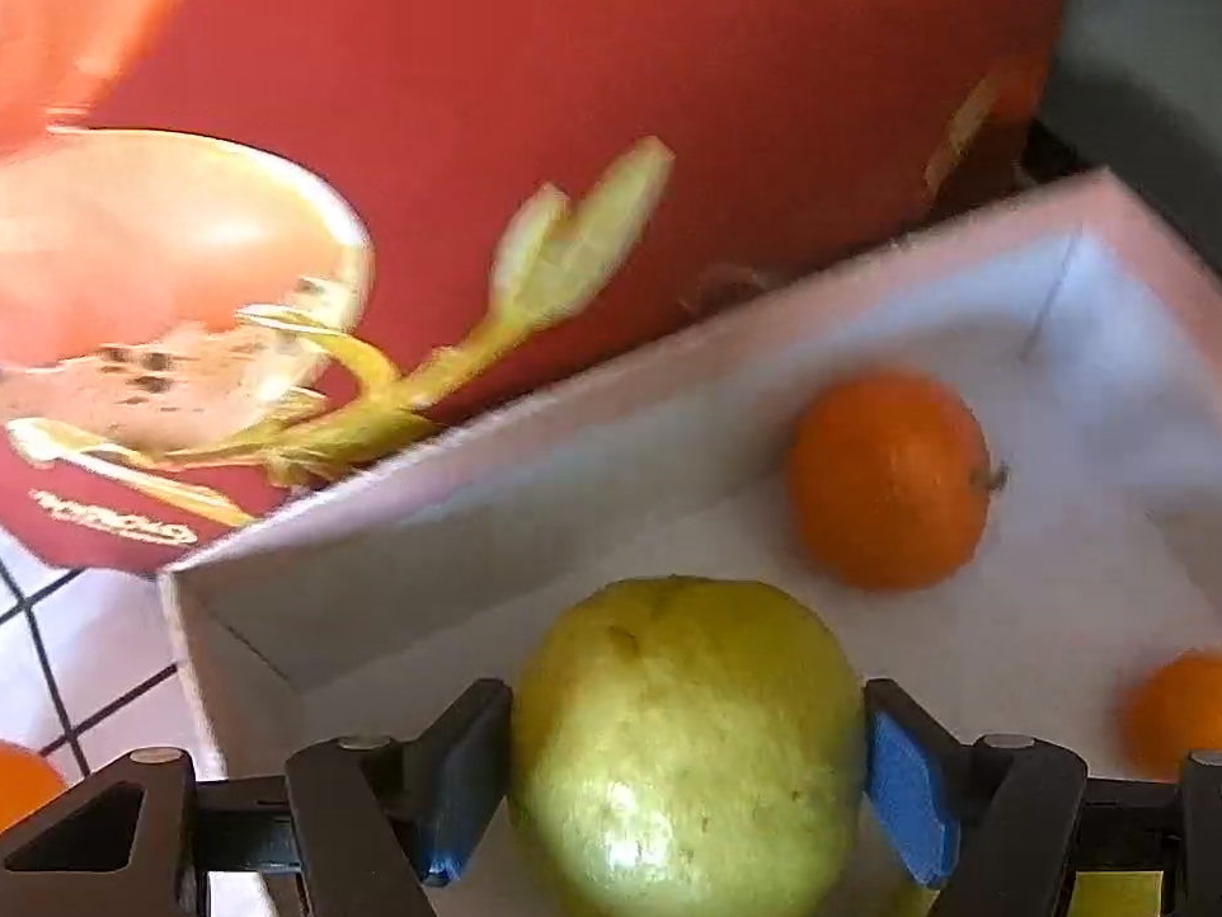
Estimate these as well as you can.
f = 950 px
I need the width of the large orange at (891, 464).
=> roughly 0.039 m
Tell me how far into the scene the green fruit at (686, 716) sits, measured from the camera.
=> roughly 0.119 m
